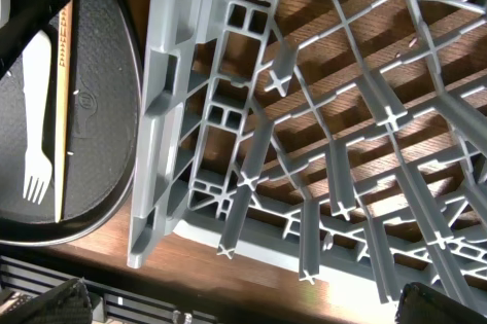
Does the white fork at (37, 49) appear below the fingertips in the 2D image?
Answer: no
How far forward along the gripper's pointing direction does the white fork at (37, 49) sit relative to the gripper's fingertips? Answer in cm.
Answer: ~20.0cm
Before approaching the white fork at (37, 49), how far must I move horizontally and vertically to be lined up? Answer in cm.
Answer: left by 16.1cm, up by 5.4cm
